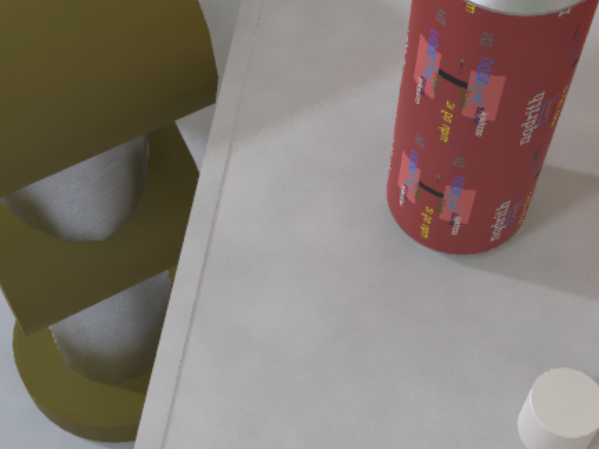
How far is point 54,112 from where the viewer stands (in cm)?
42.6

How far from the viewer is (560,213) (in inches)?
16.24

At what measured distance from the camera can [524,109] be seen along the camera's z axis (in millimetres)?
327

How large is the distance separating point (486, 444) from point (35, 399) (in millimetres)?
421

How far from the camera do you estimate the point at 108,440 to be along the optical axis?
0.710m

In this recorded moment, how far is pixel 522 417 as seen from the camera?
359mm

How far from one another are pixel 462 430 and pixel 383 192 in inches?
3.91

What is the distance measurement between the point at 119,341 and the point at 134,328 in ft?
0.049

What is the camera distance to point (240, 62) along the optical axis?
45.1 centimetres

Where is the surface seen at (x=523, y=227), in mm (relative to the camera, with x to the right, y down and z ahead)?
(84, 1, 409)

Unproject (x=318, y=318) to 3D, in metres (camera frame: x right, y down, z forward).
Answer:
(0.007, 0.034, 0.388)

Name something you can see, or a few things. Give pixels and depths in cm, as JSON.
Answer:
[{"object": "can", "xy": [489, 71], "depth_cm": 31.2}, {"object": "cylinder", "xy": [560, 415], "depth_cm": 34.4}]

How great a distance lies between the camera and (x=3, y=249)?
536 millimetres

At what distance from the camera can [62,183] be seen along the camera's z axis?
0.494 meters
